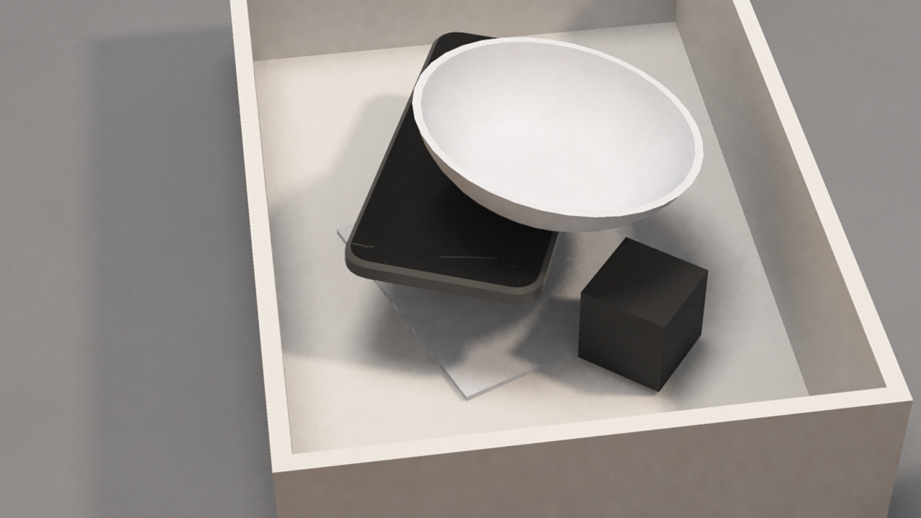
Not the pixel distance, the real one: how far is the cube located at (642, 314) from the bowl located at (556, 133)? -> Around 9.2cm.
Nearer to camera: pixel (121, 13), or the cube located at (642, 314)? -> The cube located at (642, 314).
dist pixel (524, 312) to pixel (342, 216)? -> Around 9.1cm.
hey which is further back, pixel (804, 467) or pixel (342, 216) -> Pixel (342, 216).
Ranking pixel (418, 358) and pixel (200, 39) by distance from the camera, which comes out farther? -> Pixel (200, 39).
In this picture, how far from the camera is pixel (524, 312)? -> Around 73.8cm.
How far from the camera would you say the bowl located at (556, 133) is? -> Around 74.6cm.
